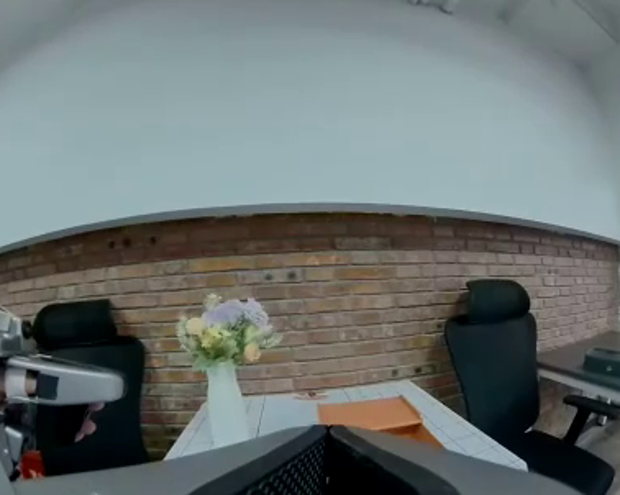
Q: Depth of point (391, 236) from the viewer?
Options: 419.3 centimeters | 158.9 centimeters | 258.2 centimeters | 97.9 centimeters
A: 97.9 centimeters
Q: How far away from the viewer does point (432, 331) sit?
Options: 54.4 centimeters | 90.9 centimeters | 32.6 centimeters
A: 90.9 centimeters
Q: i need the depth for point (430, 228)
Options: 54.6 centimeters | 100.2 centimeters
A: 100.2 centimeters
Q: What's farther from the viewpoint: point (456, 359) or point (181, 340)?
Options: point (181, 340) | point (456, 359)
A: point (456, 359)
Q: Is the gap between the camera and point (181, 204) smaller than 200 centimeters?
Options: No | Yes
A: Yes
Q: Point (460, 177): less than 40 centimeters from camera?
Options: Yes | No
A: No
